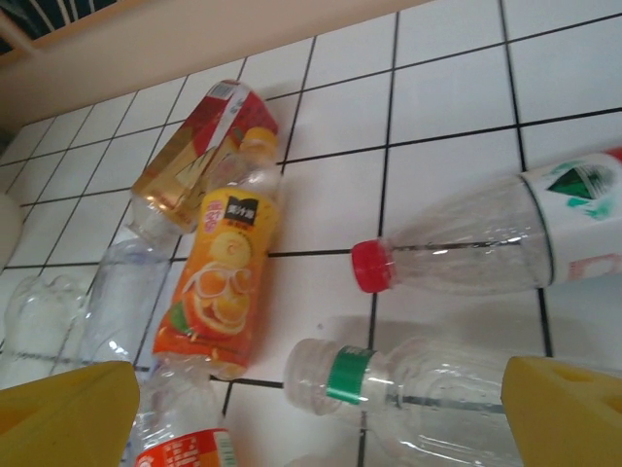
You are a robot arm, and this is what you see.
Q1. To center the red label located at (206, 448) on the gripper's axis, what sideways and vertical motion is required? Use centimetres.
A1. 6.1 centimetres to the left / 12.8 centimetres down.

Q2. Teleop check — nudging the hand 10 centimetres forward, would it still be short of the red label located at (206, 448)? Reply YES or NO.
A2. NO.

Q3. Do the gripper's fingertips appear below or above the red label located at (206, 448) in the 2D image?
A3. Above.

